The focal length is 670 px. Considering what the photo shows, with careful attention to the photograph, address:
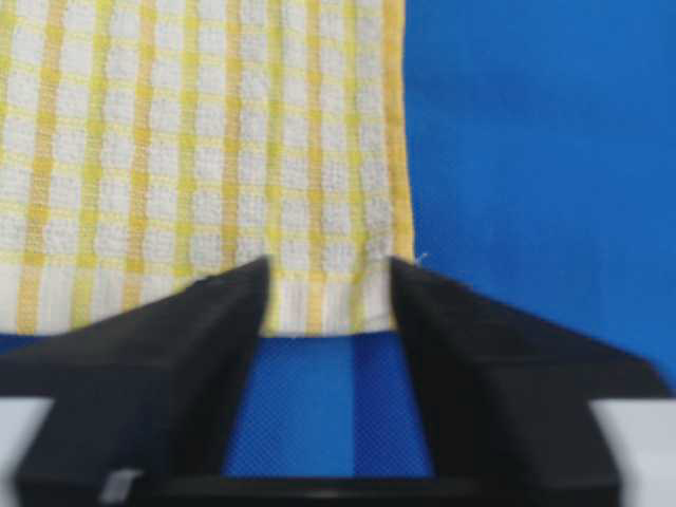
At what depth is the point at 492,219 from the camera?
0.224 metres

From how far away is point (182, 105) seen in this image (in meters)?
0.193

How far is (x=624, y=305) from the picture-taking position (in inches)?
9.13

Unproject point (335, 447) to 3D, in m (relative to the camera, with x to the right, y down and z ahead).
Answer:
(0.003, 0.056, 0.191)

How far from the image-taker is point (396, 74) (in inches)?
8.50

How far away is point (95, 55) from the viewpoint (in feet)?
0.621

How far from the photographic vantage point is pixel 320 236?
19.6 centimetres

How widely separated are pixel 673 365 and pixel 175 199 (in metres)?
0.178

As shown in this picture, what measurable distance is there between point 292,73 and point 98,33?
5.7 centimetres

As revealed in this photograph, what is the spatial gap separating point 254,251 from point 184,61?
0.197ft

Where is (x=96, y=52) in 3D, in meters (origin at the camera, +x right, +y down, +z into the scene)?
(-0.065, -0.056, 0.190)

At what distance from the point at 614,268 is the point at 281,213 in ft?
0.398

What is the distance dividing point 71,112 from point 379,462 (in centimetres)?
13.1

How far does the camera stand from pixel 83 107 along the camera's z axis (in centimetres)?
18.5

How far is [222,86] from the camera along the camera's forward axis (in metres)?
0.198

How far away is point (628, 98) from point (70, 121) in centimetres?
19.8

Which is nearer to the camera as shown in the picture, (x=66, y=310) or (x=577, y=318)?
(x=66, y=310)

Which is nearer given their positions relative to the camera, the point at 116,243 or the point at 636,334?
the point at 116,243

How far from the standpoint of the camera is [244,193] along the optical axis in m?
0.193

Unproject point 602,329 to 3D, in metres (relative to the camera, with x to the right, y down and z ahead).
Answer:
(0.094, 0.027, 0.228)
